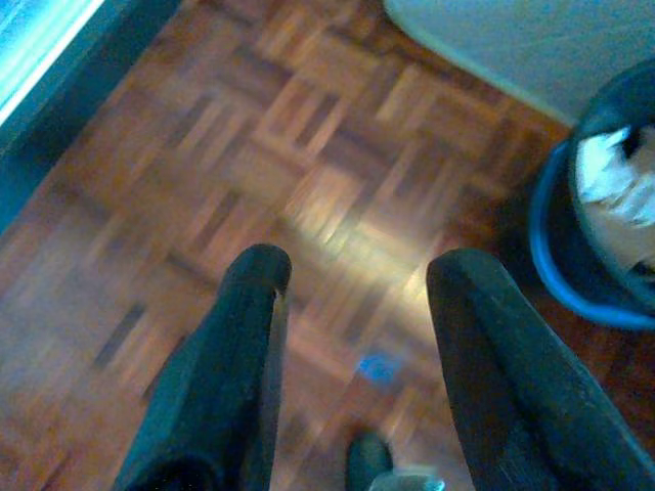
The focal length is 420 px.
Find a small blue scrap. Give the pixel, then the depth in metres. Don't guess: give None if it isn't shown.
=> x=377, y=366, 0.662 meters
